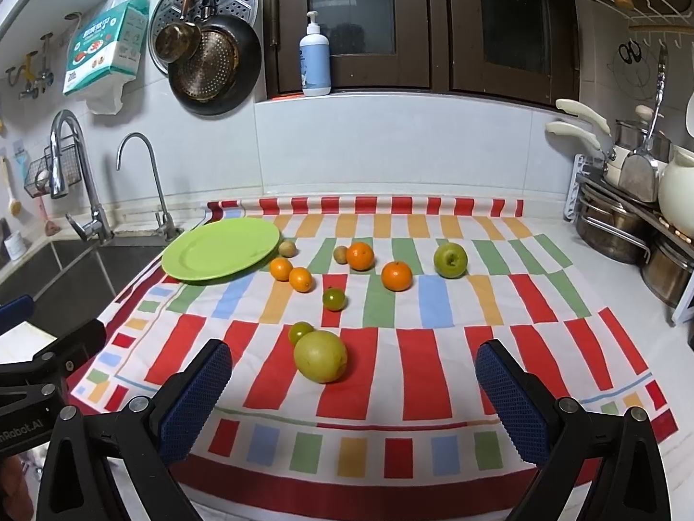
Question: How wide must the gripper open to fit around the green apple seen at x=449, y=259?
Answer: 4.8 cm

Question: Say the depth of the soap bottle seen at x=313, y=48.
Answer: 48.2 cm

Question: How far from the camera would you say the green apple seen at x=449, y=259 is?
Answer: 39.6 cm

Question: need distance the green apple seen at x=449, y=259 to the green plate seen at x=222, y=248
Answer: 38.5 cm

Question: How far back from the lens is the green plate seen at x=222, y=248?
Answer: 50.1 cm

